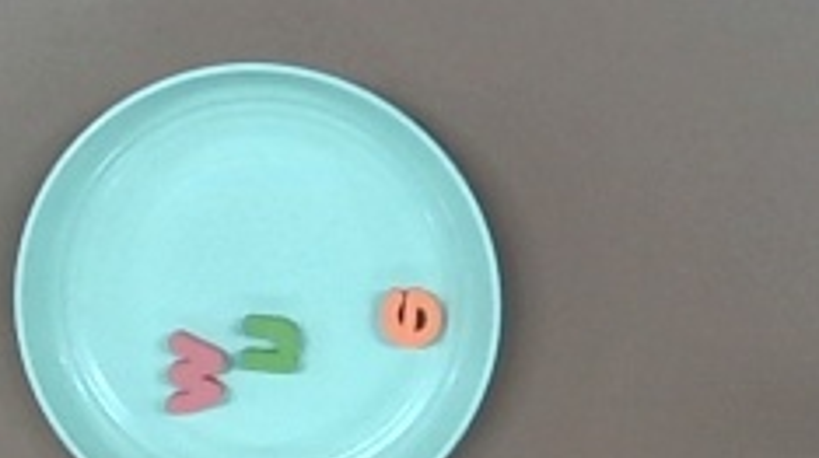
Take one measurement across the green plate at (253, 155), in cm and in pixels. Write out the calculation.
Physical size ≈ 20.0 cm
Opposite edges: (15, 304), (502, 304)
Size in pixels = 502 − 15 = 487 px
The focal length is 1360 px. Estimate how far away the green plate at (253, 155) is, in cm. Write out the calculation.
Depth = focal length × physical size ÷ size in pixels = 1360 × 20.0 ÷ 487 = 55.9 cm
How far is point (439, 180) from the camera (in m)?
0.545
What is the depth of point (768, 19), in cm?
55.2
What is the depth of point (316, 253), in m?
0.568
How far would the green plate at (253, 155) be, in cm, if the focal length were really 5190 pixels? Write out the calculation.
Depth = focal length × physical size ÷ size in pixels = 5190 × 20.0 ÷ 487 = 213.1 cm
